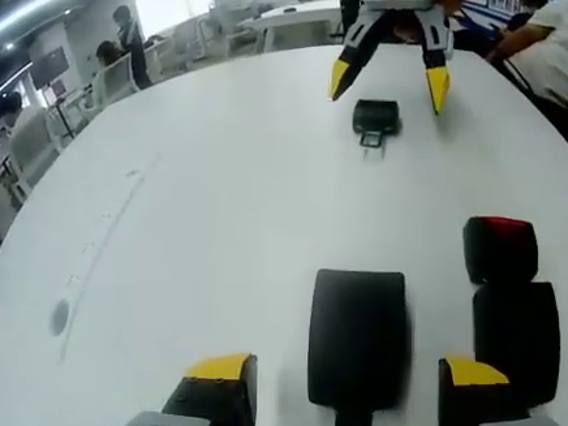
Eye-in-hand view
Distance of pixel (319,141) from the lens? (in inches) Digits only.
11.1
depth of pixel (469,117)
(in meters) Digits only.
0.274
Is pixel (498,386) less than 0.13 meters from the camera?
yes
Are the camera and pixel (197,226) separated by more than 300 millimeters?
no
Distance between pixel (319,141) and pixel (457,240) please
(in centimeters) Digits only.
17.2
